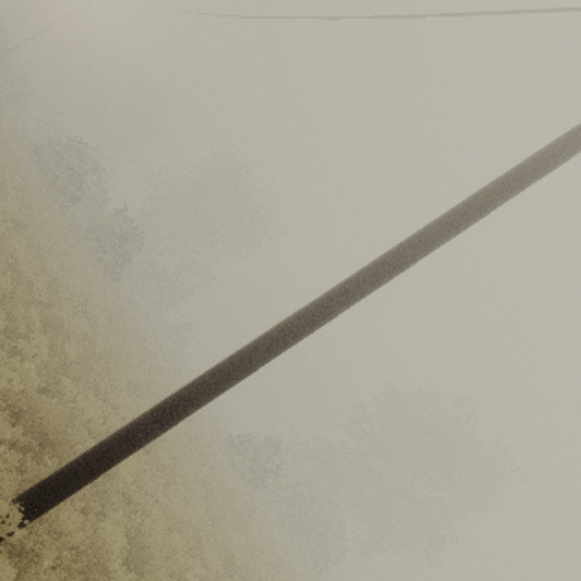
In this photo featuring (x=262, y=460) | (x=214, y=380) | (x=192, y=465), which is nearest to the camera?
(x=214, y=380)

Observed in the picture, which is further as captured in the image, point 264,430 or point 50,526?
point 264,430

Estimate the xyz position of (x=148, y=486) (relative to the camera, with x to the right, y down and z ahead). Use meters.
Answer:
(-2.98, 4.04, 11.75)

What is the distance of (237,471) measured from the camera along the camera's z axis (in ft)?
92.5

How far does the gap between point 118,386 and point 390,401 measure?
27.1 m

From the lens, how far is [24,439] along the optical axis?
24.1 feet

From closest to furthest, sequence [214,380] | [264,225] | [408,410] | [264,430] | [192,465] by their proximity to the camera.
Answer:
[214,380]
[192,465]
[408,410]
[264,225]
[264,430]

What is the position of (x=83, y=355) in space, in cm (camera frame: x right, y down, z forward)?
(-434, 135, 1171)

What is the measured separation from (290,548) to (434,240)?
25.1m

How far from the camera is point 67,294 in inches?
629

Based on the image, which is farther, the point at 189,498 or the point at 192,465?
the point at 192,465

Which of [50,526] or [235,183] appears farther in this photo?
[235,183]
